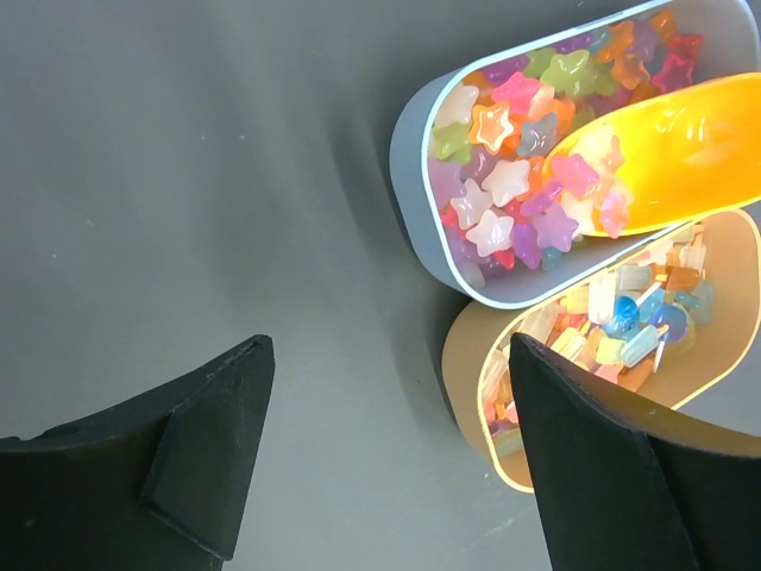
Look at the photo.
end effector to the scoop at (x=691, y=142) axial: 11.0 centimeters
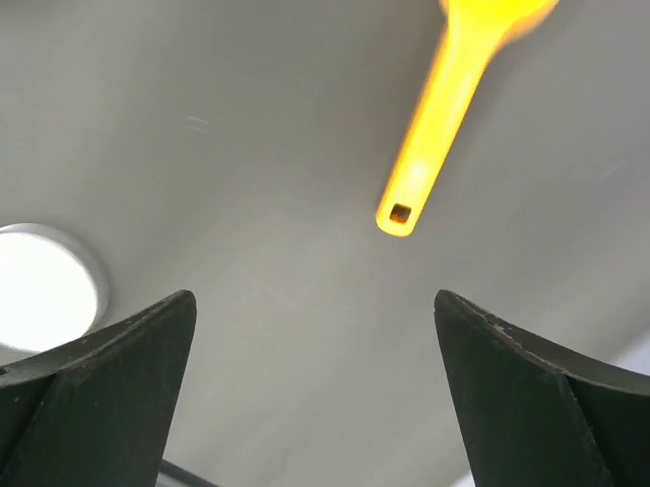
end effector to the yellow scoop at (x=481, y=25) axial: 12.2 centimeters
